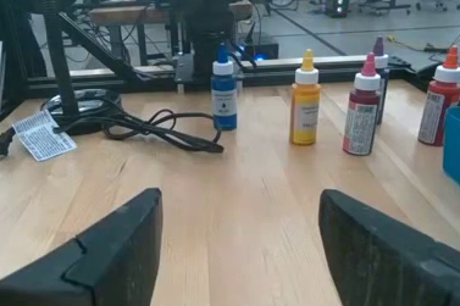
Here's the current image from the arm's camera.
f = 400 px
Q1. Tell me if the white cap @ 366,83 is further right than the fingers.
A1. Yes

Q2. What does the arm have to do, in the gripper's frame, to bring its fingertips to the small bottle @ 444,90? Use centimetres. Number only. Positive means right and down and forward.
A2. (26.9, 3.5, 35.5)

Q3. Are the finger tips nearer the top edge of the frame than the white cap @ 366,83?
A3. No

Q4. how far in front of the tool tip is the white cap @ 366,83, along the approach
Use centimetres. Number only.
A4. 34.4

